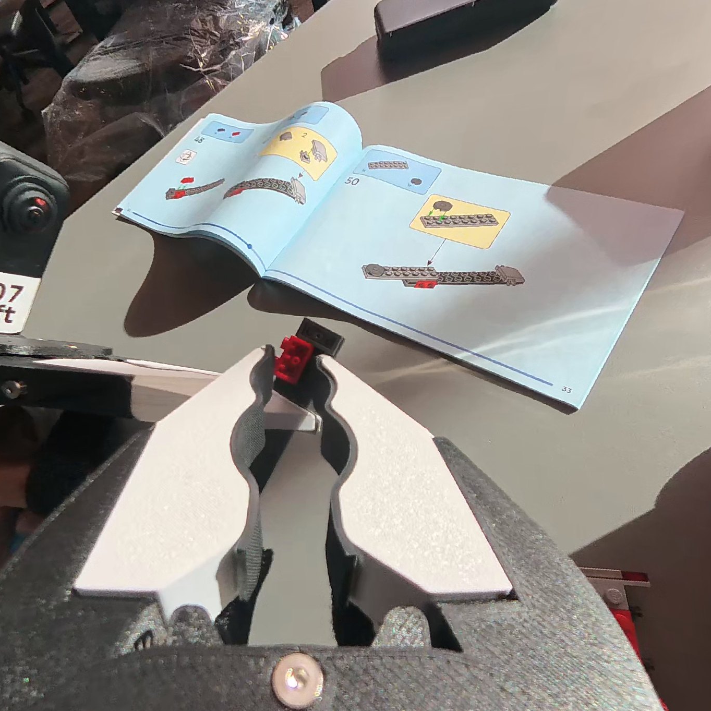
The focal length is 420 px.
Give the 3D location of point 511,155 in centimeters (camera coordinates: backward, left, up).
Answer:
(-29.5, -9.4, 12.3)

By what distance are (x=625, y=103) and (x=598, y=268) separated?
5.07 inches

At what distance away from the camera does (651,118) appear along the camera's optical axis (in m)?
0.29

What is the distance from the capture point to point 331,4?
17.71 inches

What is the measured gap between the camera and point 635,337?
218 mm

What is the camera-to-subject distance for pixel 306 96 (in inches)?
14.88

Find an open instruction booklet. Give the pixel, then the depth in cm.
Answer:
[476, 270], 25.3 cm

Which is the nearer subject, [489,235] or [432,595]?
[432,595]

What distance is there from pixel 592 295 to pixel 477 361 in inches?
2.60

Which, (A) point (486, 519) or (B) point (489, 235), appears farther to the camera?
(B) point (489, 235)

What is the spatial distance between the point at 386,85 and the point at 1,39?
0.85 metres

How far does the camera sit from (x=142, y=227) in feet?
1.10

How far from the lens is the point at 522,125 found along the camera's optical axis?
1.008 ft

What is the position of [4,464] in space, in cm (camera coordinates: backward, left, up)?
(-13.8, 13.2, -4.1)

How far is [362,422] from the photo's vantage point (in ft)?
0.33

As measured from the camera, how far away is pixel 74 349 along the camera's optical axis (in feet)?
0.55

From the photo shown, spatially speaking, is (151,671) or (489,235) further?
(489,235)

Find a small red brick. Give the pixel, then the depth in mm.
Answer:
[291,360], 151 mm

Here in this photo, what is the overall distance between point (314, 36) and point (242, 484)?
1.559 ft

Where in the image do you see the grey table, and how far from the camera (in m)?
(503,461), 0.198 m
